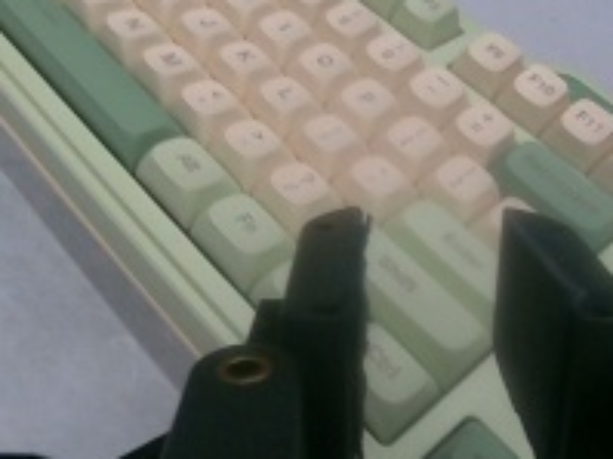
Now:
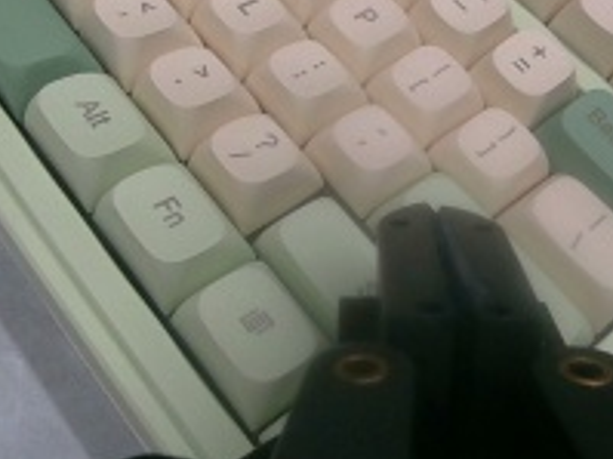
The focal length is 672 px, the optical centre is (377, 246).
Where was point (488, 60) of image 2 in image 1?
[453, 124]
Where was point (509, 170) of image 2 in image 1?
[473, 195]
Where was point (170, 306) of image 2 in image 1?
[249, 285]
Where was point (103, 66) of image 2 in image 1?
[187, 135]
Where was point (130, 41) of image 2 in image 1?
[208, 116]
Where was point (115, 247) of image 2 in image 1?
[208, 250]
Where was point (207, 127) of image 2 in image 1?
[266, 170]
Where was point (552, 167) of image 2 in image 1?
[503, 193]
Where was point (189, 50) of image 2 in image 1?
[248, 122]
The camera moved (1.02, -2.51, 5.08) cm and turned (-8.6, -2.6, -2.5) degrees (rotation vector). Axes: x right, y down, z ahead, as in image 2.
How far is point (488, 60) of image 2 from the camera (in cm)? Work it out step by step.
Same point in image 1: (453, 124)
Lens distortion: small
Corrected for the turn = (453, 124) rotated by (8.6, 2.6, 2.5) degrees = (496, 19)
Parallax in y = 19 - 60 = -41 px
Pixels from centre = 19 - 246 = -227 px
Depth = (focal length * move down - pixels from centre * move ahead) / parallax = (672 * (-2.51) - (-227) * 5.08) / (-41) = (-1686.72 - (-1153.16)) / (-41) = -533.56 / (-41) = 13.0 cm
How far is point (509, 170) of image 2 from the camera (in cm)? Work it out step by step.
Same point in image 1: (473, 195)
Lens distortion: small
Corrected for the turn = (473, 195) rotated by (8.6, 2.6, 2.5) degrees = (511, 96)
Parallax in y = 96 - 170 = -74 px
Pixels from centre = 96 - 246 = -150 px
Depth = (focal length * move down - pixels from centre * move ahead) / parallax = (672 * (-2.51) - (-150) * 5.08) / (-74) = (-1686.72 - (-762)) / (-74) = -924.72 / (-74) = 12.5 cm
